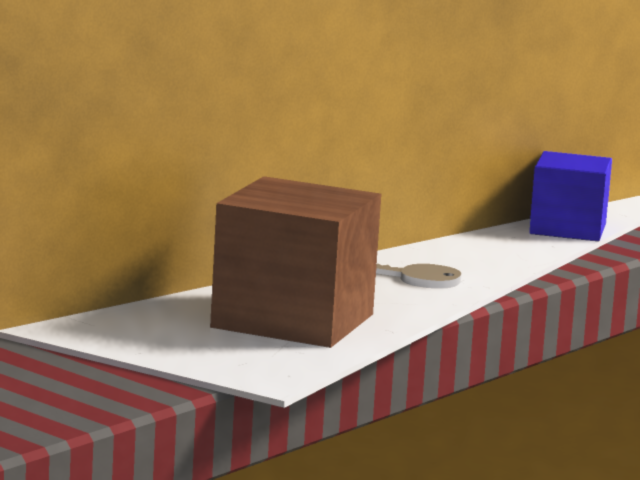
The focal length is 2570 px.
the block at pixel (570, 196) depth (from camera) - 95.6 cm
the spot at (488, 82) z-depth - 95.0 cm
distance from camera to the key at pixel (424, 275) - 89.1 cm
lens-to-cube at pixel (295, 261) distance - 81.2 cm
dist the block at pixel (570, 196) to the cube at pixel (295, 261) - 17.8 cm
